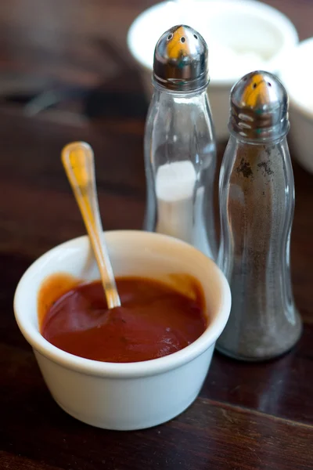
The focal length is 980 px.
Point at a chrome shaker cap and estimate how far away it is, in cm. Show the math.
Location: (259, 107)
Opposite edges: (257, 70), (260, 141)
Apparent size = √((260 − 257)² + (141 − 70)²) = 71 px
Physical size ≈ 2.7 cm
Depth = focal length × physical size ÷ apparent size = 980 × 2.7 ÷ 71 = 37.3 cm
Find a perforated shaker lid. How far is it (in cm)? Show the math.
Location: (181, 59)
Opposite edges: (179, 25), (182, 90)
Apparent size = √((182 − 179)² + (90 − 25)²) = 65 px
Physical size ≈ 2.7 cm
Depth = focal length × physical size ÷ apparent size = 980 × 2.7 ÷ 65 = 40.7 cm
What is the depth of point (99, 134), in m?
0.585
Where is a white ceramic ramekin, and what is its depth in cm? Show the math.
Location: (131, 379)
Opposite edges: (108, 428), (144, 232)
Apparent size = √((144 − 108)² + (428 − 232)²) = 199 px
Physical size ≈ 8.1 cm
Depth = focal length × physical size ÷ apparent size = 980 × 8.1 ÷ 199 = 39.9 cm
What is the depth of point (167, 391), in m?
0.395
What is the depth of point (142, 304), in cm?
43.1
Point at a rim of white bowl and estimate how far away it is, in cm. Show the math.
Location: (121, 366)
Opposite edges: (18, 324), (226, 321)
Apparent size = √((226 − 18)² + (324 − 321)²) = 208 px
Physical size ≈ 8.1 cm
Depth = focal length × physical size ÷ apparent size = 980 × 8.1 ÷ 208 = 38.2 cm
